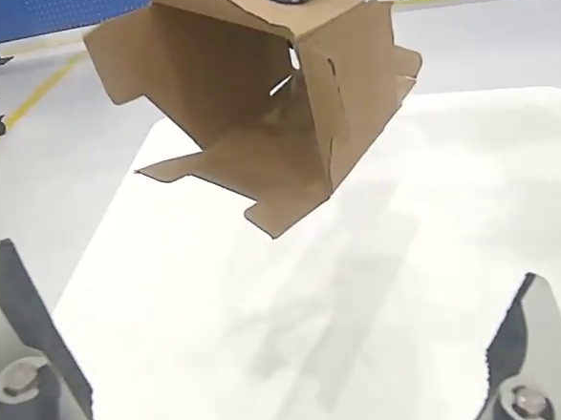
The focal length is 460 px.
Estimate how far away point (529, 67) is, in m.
1.910
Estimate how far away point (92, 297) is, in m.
0.441
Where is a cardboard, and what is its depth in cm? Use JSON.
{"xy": [279, 131], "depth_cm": 26.1}
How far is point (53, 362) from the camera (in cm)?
8.7
